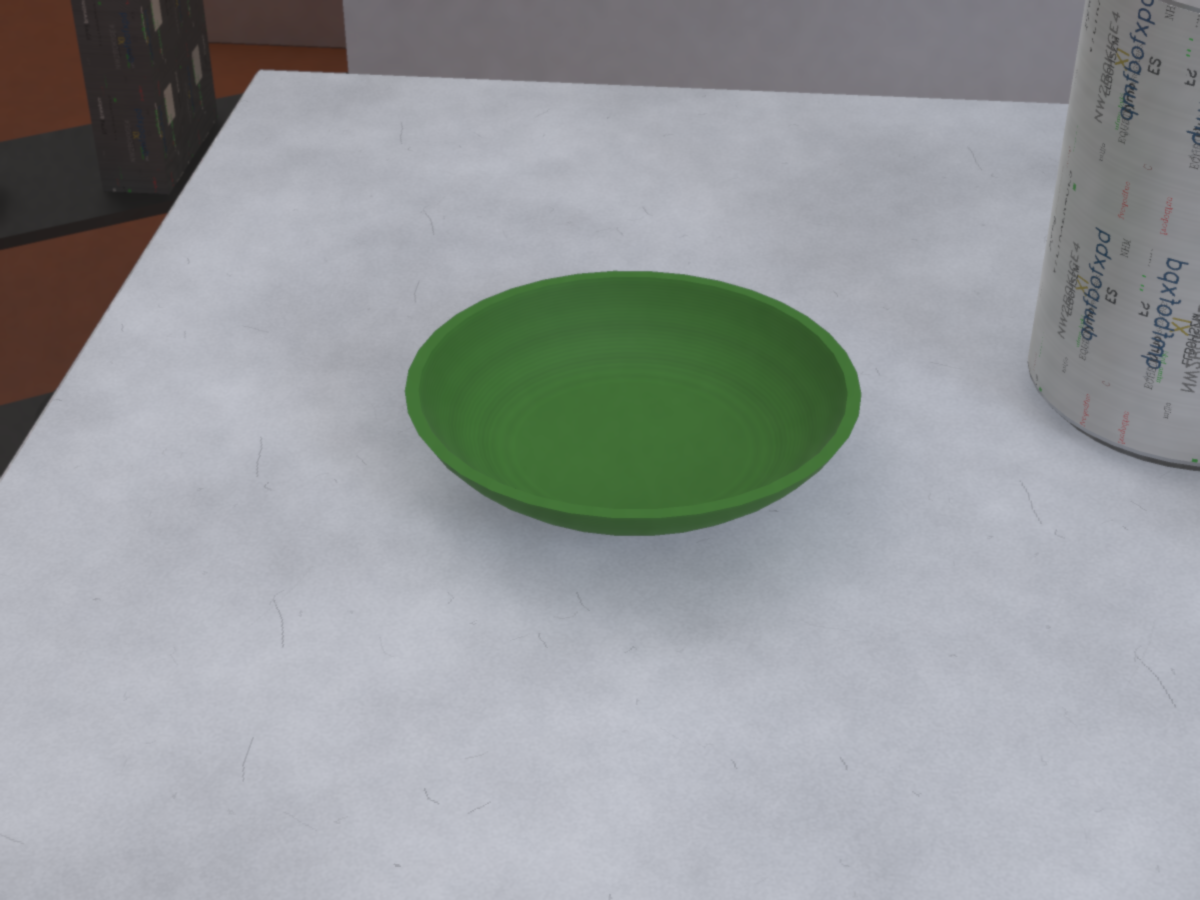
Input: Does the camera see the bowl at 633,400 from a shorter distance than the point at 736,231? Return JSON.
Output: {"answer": true}
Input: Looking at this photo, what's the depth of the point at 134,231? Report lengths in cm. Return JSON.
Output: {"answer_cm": 224.8}
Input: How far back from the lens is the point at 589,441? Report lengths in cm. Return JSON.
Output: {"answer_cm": 40.8}
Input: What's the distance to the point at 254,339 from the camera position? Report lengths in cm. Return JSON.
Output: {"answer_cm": 45.1}
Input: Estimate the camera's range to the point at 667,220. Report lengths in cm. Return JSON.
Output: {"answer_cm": 50.4}
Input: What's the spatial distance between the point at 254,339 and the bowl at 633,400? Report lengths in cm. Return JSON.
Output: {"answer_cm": 10.0}
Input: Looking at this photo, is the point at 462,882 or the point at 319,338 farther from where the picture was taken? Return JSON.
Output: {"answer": "point at 319,338"}
